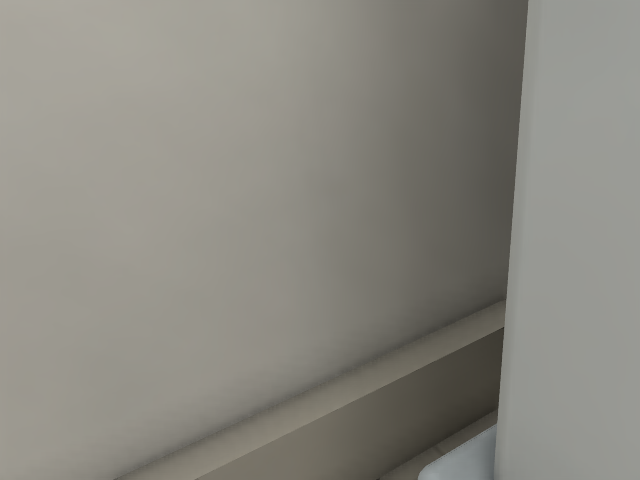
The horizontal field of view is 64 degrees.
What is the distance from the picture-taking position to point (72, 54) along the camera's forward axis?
24.0 cm

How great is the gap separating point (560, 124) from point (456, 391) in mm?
347

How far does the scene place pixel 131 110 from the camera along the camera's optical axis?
0.261 meters

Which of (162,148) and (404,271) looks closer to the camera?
(162,148)

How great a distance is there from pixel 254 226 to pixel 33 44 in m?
0.148

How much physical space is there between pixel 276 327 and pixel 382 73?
0.599 ft

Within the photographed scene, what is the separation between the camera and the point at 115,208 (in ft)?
0.894

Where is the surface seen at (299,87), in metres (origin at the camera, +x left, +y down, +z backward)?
(0.012, -0.090, -0.304)

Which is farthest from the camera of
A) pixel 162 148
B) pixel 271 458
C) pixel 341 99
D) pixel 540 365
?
pixel 271 458

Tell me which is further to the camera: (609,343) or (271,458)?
(271,458)

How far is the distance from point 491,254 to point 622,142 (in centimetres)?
34.1

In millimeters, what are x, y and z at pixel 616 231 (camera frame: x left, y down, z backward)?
(-71, -2, -122)

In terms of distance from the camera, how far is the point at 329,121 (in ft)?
1.054

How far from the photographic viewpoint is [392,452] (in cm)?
41.4

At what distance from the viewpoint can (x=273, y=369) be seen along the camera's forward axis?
363mm

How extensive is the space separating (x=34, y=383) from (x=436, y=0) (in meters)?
0.334

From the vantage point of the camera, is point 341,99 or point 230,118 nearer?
point 230,118

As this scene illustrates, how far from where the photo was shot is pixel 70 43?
0.238 meters

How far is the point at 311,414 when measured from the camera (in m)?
0.362

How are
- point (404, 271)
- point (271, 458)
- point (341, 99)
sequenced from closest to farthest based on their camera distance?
point (341, 99), point (271, 458), point (404, 271)

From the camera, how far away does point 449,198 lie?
397mm

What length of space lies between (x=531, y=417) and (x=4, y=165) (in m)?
0.247

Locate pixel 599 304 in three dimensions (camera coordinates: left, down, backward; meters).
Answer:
(-0.072, 0.017, -0.132)
